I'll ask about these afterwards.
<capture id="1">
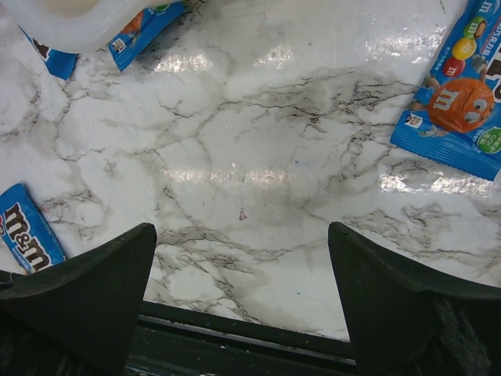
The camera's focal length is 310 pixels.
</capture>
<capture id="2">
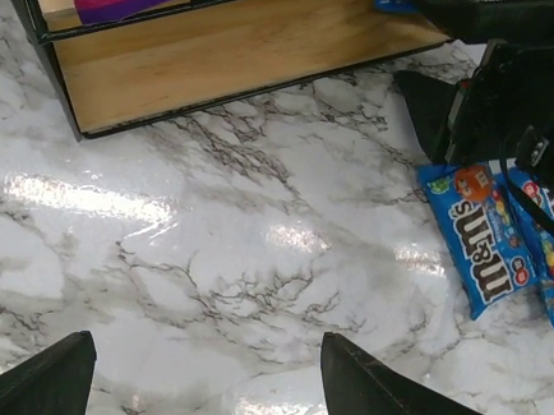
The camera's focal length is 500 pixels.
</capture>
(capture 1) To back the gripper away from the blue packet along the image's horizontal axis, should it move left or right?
right
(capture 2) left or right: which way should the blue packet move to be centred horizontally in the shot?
left
